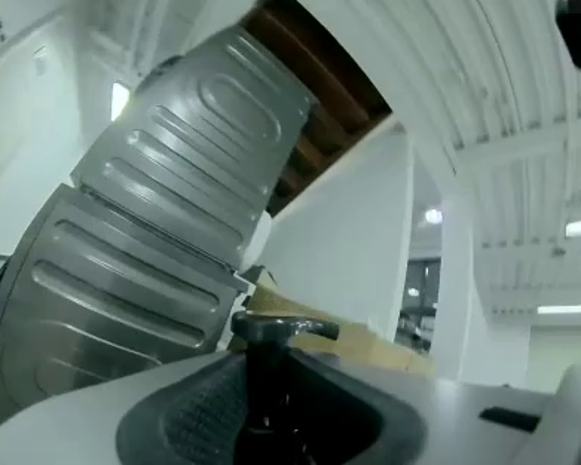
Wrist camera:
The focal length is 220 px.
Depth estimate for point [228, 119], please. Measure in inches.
24.2
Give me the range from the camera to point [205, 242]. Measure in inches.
20.8
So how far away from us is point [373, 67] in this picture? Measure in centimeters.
125.8
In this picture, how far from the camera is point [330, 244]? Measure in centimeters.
159.6
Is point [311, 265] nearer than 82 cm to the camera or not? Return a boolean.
False
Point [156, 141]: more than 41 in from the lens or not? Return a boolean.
False
